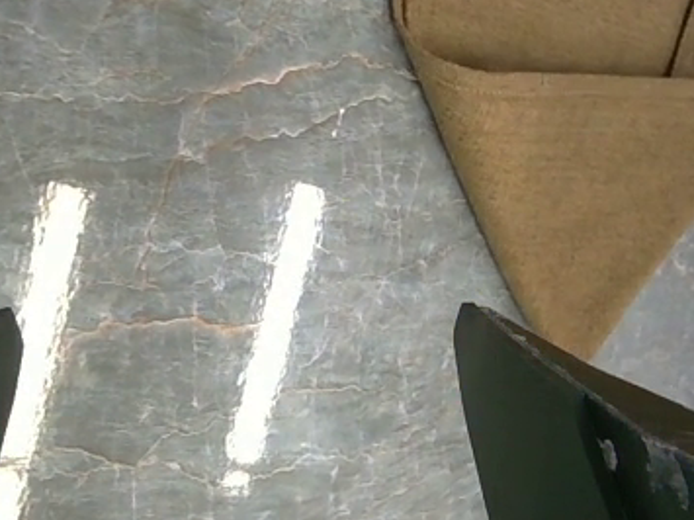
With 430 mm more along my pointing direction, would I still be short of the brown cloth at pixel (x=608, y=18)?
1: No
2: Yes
1
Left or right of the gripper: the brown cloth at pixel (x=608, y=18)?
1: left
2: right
2
